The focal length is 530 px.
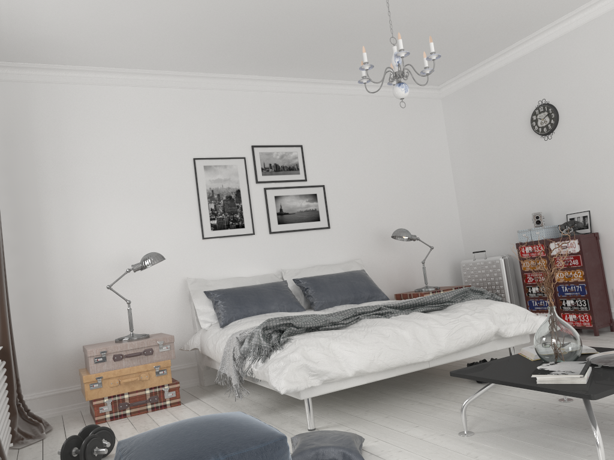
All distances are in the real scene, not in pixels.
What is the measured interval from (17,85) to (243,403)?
3.35 metres

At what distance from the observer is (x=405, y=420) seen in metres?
3.06

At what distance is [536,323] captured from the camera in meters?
3.70

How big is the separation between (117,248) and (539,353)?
12.0ft

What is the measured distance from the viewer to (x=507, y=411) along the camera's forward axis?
2969mm

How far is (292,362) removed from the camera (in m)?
2.94

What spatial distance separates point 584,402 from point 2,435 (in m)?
2.90

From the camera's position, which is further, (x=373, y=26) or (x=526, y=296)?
(x=526, y=296)

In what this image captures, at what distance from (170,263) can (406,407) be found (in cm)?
269

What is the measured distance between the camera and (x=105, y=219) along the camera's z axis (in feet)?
15.8

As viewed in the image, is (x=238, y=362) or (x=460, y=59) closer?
(x=238, y=362)

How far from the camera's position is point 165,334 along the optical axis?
176 inches

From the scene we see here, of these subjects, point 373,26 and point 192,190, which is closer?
point 373,26

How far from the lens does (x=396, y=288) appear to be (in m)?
6.13

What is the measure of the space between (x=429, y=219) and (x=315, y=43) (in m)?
2.61

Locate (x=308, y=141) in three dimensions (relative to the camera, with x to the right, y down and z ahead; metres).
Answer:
(0.02, -0.98, 5.87)

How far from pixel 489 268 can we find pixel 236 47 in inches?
141

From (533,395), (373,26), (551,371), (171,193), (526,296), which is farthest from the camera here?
(526,296)

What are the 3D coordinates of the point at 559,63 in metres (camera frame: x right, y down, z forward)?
(2.50, -1.66, 5.28)

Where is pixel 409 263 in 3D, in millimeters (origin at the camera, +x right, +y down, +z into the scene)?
(1210, 392, 6259)

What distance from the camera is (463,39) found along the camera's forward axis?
210 inches

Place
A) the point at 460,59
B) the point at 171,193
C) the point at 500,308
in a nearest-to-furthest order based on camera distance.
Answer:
the point at 500,308
the point at 171,193
the point at 460,59

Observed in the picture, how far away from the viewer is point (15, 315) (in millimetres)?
4412
